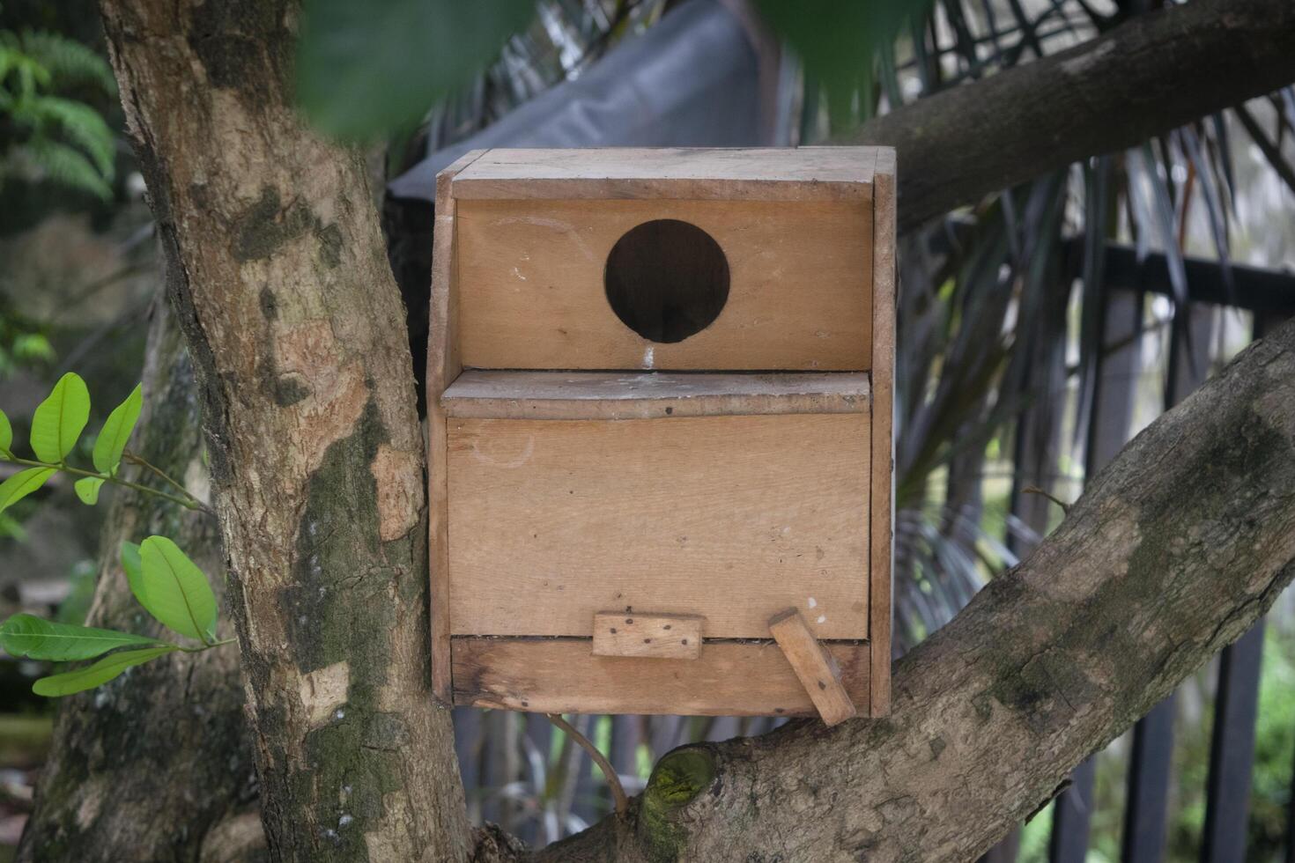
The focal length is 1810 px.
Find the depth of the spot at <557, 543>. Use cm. 93.5cm
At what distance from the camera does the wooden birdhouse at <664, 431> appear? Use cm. 91.8cm
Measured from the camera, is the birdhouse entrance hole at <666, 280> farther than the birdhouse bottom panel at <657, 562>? yes
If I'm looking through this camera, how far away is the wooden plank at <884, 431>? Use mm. 908mm
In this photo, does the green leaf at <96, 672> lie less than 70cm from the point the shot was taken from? no
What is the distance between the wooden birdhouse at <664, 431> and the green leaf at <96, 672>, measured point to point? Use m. 0.317m
